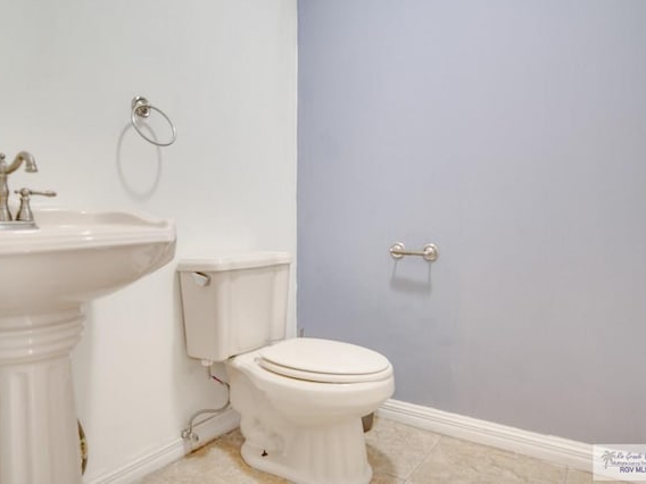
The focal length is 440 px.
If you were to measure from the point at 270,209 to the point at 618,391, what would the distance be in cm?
138

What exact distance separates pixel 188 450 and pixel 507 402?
113 cm

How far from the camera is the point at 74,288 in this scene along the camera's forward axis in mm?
793

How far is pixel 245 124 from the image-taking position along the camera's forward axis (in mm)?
1733

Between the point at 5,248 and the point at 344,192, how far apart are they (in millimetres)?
1392

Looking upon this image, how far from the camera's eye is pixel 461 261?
1.64m

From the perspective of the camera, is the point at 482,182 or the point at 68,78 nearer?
the point at 68,78

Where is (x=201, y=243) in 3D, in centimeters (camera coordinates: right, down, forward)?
(-43, 1, 155)

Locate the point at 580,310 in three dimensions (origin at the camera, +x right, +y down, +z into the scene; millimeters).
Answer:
(834, 223, 1446)

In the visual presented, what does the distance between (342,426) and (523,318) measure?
72 centimetres

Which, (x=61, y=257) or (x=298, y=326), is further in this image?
(x=298, y=326)

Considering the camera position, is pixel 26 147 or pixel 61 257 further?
pixel 26 147

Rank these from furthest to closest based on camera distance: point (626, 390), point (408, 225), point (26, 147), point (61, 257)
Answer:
point (408, 225) → point (626, 390) → point (26, 147) → point (61, 257)

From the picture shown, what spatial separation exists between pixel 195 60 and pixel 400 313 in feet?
3.98

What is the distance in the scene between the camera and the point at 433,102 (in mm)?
1685

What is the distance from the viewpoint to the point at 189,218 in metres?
1.51

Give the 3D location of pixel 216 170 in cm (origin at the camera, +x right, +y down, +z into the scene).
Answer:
(-39, -26, 161)

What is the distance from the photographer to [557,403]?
1488 millimetres

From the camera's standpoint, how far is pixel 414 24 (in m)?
1.72

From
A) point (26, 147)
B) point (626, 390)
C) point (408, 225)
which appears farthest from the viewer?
point (408, 225)

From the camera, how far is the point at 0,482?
874 millimetres

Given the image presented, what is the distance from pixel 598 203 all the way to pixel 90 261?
1.44 m

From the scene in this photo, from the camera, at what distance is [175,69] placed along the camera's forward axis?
4.78 feet
